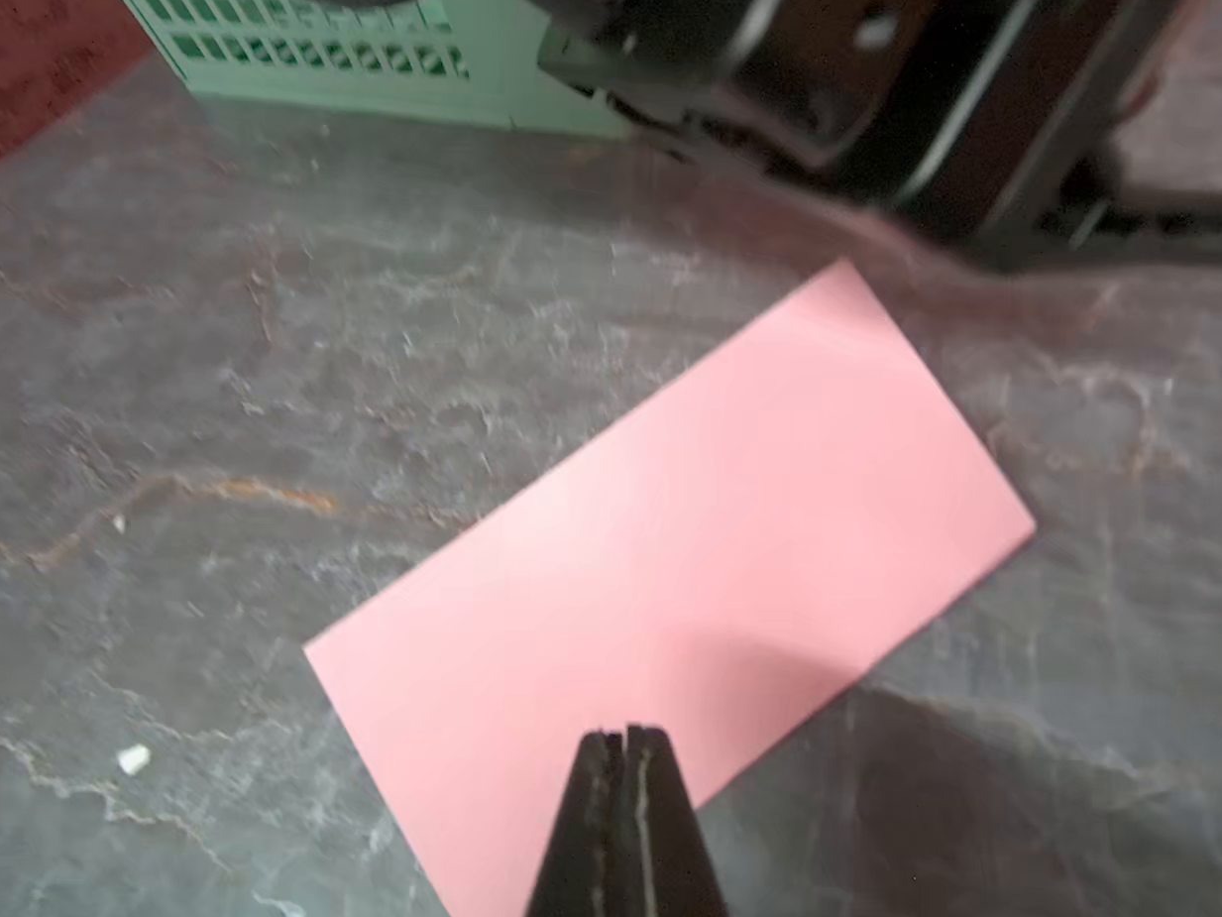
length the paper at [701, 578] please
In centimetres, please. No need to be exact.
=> 15
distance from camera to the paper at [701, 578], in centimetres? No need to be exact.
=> 14
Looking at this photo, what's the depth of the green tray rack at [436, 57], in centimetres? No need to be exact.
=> 30
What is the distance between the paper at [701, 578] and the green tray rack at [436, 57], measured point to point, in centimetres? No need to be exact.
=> 26
